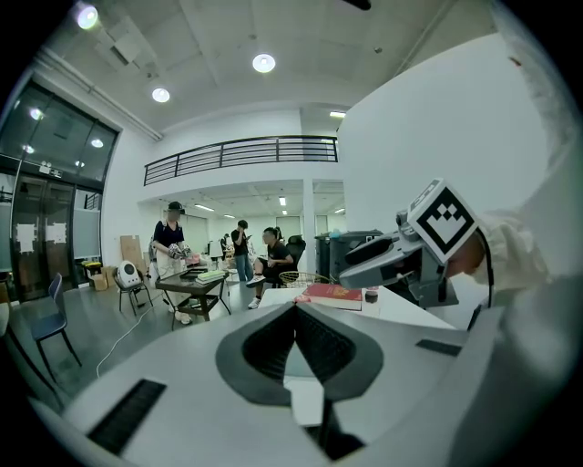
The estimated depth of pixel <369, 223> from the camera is 2.16 meters.
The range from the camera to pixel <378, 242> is 0.23 meters.
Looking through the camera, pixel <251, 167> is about 3.07 meters away.
